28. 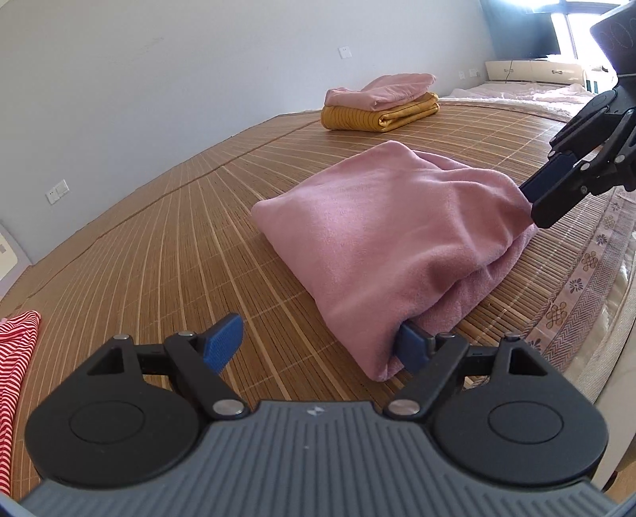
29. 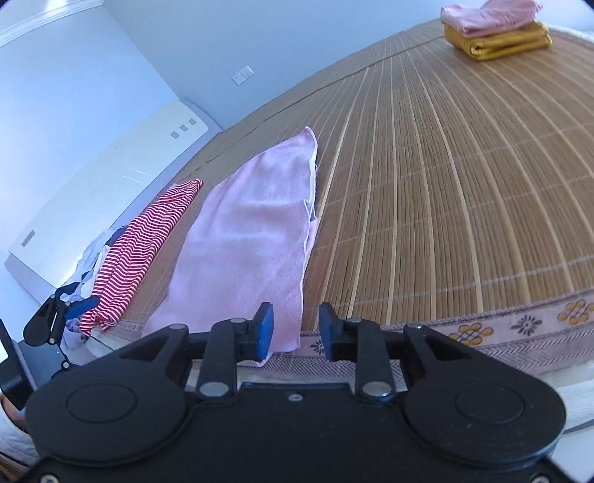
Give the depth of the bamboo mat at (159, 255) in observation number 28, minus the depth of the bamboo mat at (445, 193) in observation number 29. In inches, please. 8.1 inches
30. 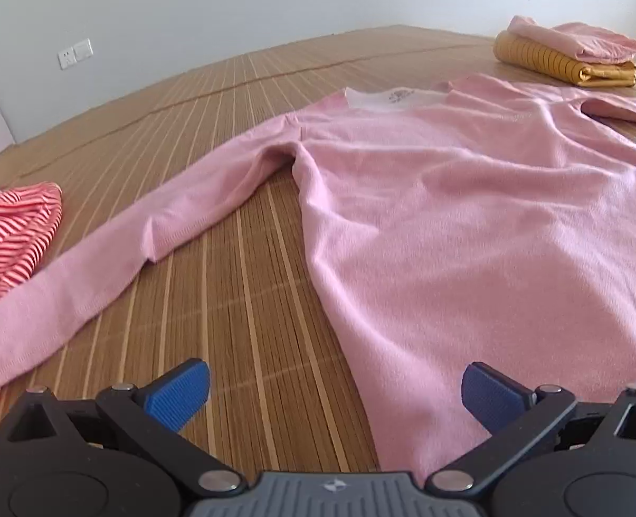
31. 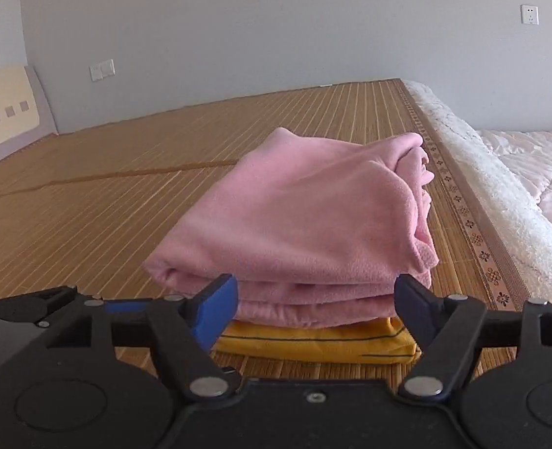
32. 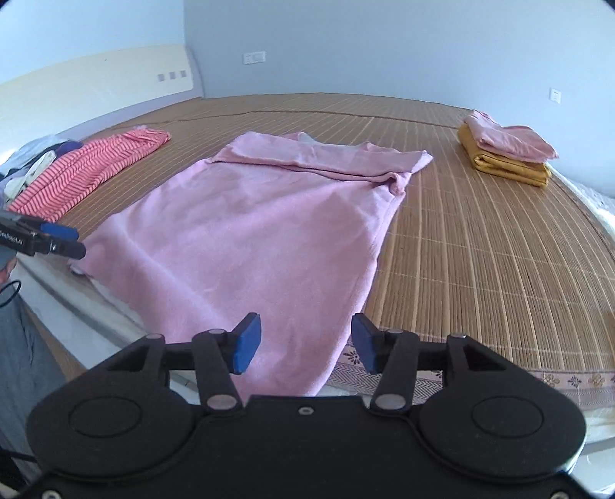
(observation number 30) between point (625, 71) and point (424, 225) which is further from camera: point (625, 71)
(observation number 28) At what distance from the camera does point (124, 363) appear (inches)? 2.7 inches
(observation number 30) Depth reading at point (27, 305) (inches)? 10.3 inches
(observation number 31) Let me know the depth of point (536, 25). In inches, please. 43.5 inches
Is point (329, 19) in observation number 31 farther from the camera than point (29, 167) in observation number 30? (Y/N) Y
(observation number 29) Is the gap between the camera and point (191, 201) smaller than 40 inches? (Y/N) Y
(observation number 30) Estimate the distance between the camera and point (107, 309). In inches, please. 10.2 inches
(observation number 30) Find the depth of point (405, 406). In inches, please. 6.1 inches
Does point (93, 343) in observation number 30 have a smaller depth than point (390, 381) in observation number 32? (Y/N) N
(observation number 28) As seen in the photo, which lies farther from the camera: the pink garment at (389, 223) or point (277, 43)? point (277, 43)
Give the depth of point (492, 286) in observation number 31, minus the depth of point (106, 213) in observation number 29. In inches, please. -43.1 inches
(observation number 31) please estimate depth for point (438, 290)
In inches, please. 10.8 inches
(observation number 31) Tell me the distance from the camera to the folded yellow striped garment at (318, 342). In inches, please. 8.3 inches
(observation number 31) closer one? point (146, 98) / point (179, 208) point (179, 208)
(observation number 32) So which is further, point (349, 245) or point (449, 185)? point (449, 185)
